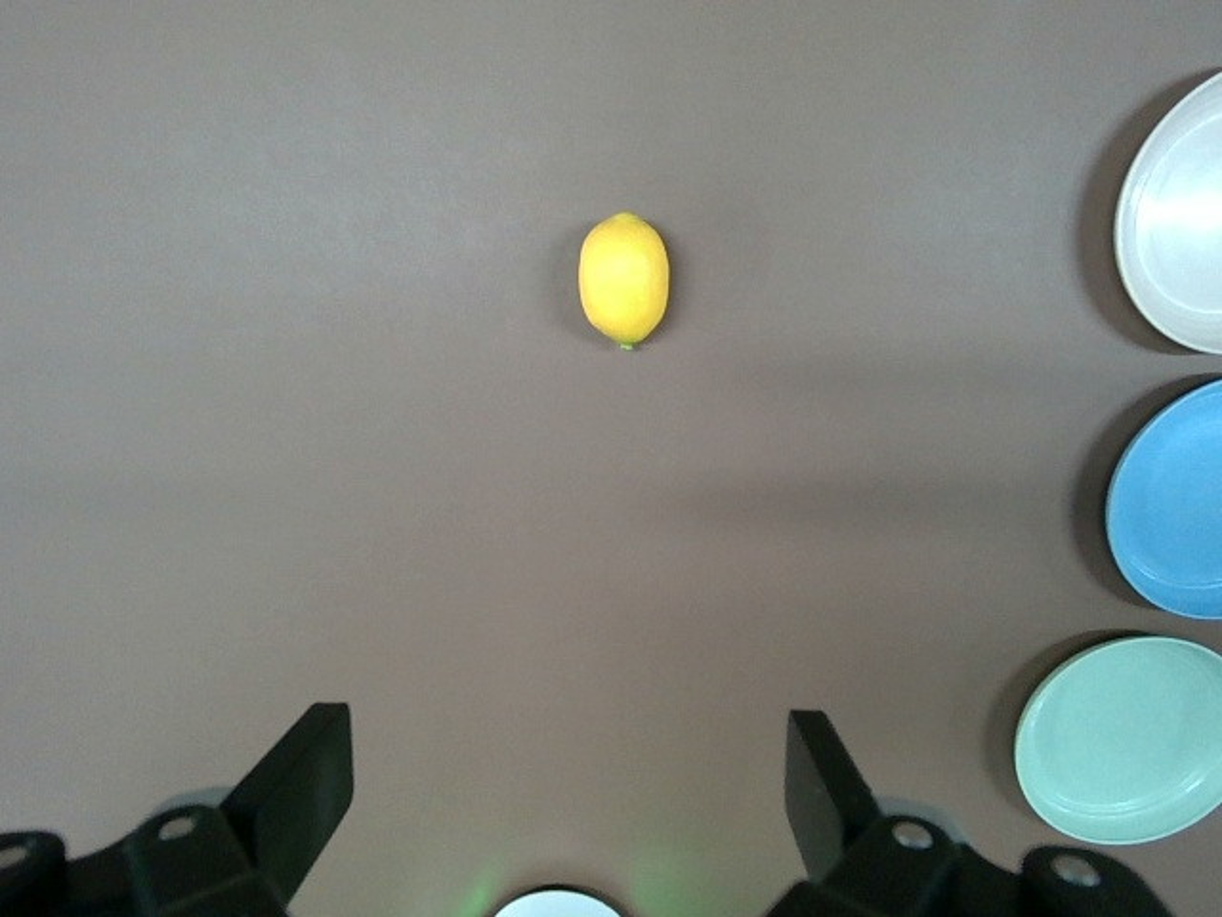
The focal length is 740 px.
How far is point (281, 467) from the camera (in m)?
0.583
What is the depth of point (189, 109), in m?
0.518
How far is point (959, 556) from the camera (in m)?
0.600
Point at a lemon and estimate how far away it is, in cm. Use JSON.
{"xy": [625, 268], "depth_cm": 48.4}
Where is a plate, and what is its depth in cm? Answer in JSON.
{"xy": [1117, 746], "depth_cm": 63.5}
